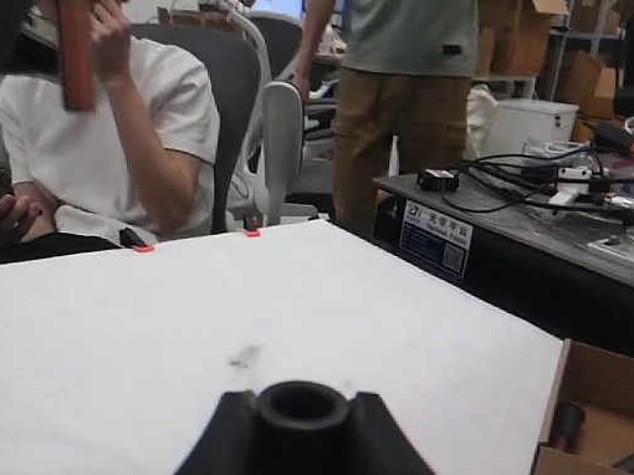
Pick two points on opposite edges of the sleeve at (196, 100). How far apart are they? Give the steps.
Real size ≈ 13.5 cm
Edge pixels: (180, 150), (206, 73)
Size in the image = √((206 - 180)² + (150 - 73)²) = 81 px
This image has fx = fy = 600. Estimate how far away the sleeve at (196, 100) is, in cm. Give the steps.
Distance from the camera = focal length × real size / size in the image = 600 × 13.5 / 81 = 100.0 cm
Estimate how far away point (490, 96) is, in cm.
312.9
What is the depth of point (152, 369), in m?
0.472
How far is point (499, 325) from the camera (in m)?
0.600
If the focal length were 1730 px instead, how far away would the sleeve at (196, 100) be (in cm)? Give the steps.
Distance from the camera = focal length × real size / size in the image = 1730 × 13.5 / 81 = 288.3 cm
